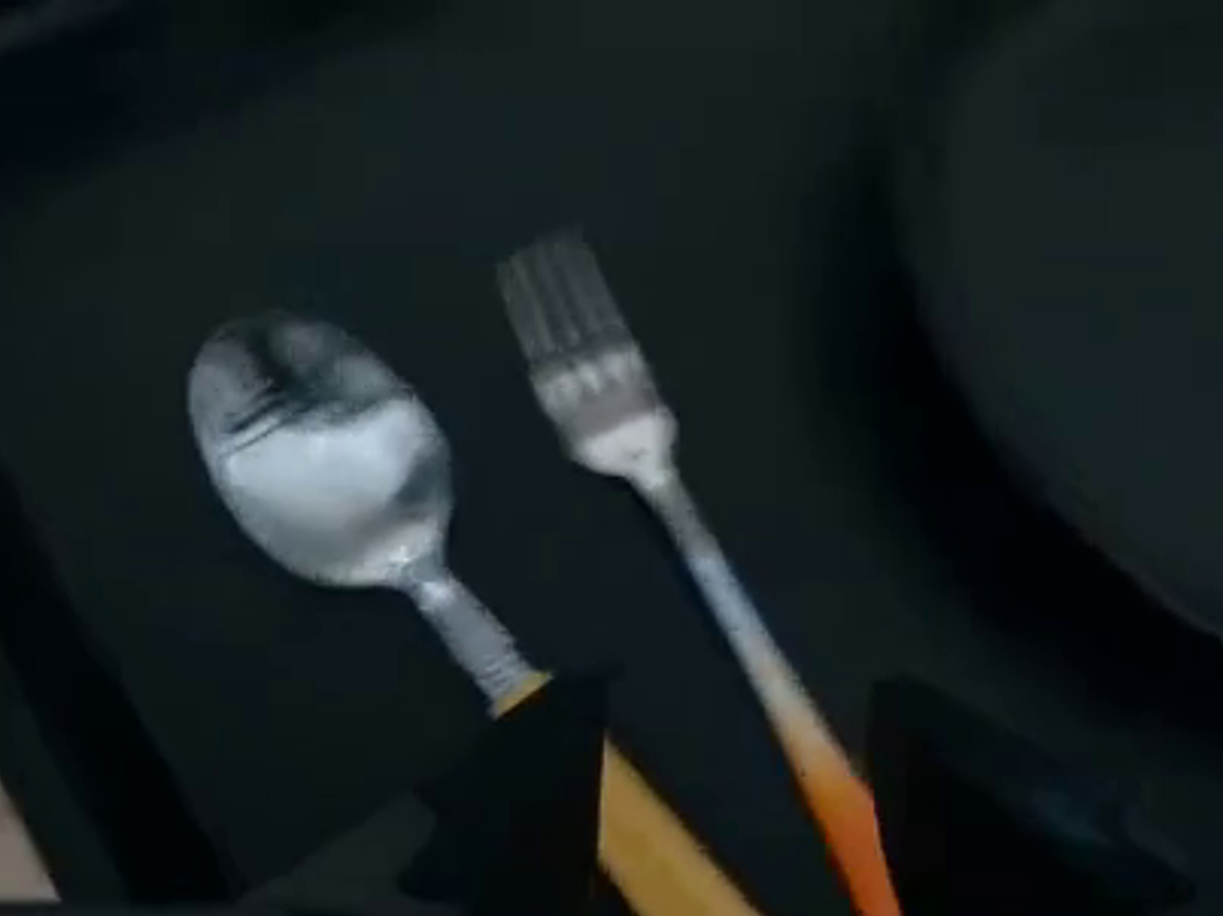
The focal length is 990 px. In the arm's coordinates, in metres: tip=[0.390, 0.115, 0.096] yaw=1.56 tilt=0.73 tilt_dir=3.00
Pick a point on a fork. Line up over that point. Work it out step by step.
Fork: pixel (617, 426)
Spot straight below the gripper: (668, 811)
Gap right in the picture ≈ -0.011 m
Gap up in the picture ≈ 0.077 m
Picture right, in the arm's axes = (cos(yaw), sin(yaw)) = (cos(1.56), sin(1.56)) = (0.011, 1.000)
Picture up, in the arm's axes = (-sin(yaw), cos(yaw)) = (-1.000, 0.011)
Move = gap right · picture right + gap up · picture up = -0.011 · (0.011, 1.000) + 0.077 · (-1.000, 0.011) = (-0.077, -0.010) m
Target = tip + move = (0.390, 0.115) + (-0.077, -0.010) = (0.313, 0.105) m
Length of the move = √((-0.077)² + (-0.010)²) = 0.078 m
Lined up to begin with (within 0.02 m)? 0.078 ≥ 0.02, so no
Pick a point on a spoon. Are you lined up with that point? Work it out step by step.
Spoon: pixel (338, 489)
Spot straight below the gripper: (668, 811)
Gap right in the picture ≈ -0.065 m
Gap up in the picture ≈ 0.057 m
Picture right, in the arm's axes = (cos(yaw), sin(yaw)) = (cos(1.56), sin(1.56)) = (0.011, 1.000)
Picture up, in the arm's axes = (-sin(yaw), cos(yaw)) = (-1.000, 0.011)
Move = gap right · picture right + gap up · picture up = -0.065 · (0.011, 1.000) + 0.057 · (-1.000, 0.011) = (-0.058, -0.064) m
Target = tip + move = (0.390, 0.115) + (-0.058, -0.064) = (0.332, 0.051) m
Length of the move = √((-0.058)² + (-0.064)²) = 0.086 m
Lined up (within 0.02 m)? 0.086 ≥ 0.02, so no
